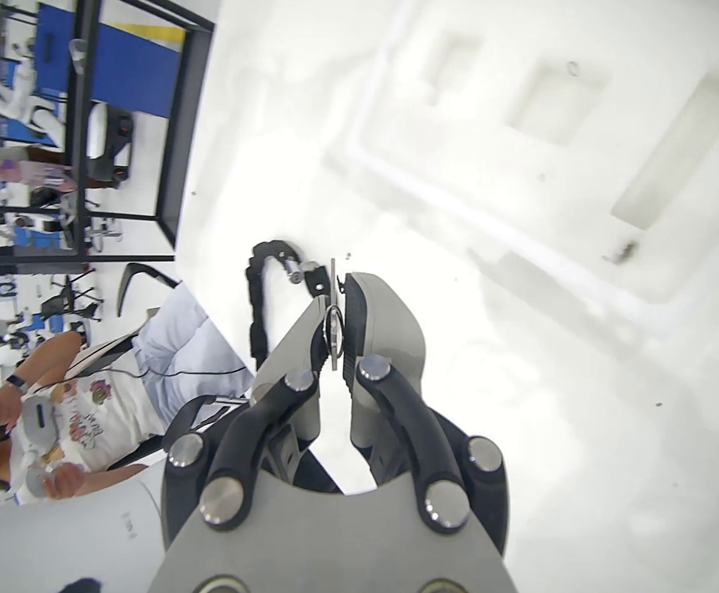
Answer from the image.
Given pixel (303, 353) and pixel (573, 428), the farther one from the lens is pixel (573, 428).
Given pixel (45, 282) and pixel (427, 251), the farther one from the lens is pixel (45, 282).
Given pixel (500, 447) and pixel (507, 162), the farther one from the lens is pixel (500, 447).
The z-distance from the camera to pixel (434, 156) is 25.9 centimeters.
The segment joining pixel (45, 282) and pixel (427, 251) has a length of 586.1 centimeters.
